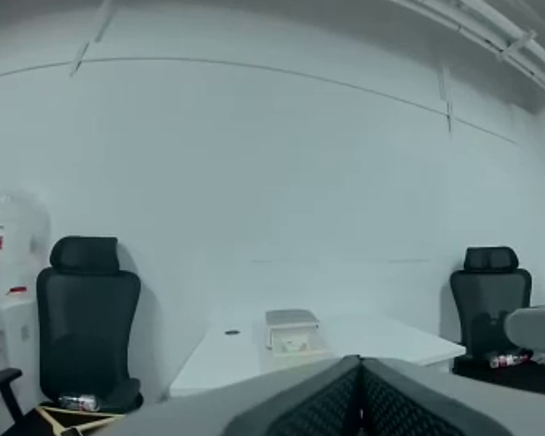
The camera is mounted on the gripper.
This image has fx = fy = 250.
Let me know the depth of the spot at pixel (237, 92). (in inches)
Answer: Close to 55.1 inches.
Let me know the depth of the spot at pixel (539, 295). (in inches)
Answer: Close to 50.8 inches.
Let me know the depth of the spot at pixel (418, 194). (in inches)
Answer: Close to 54.0 inches.
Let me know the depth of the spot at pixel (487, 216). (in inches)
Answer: Close to 54.5 inches.
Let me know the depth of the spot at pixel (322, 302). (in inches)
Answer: Close to 48.3 inches.
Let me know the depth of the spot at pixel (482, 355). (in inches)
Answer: Close to 37.1 inches.
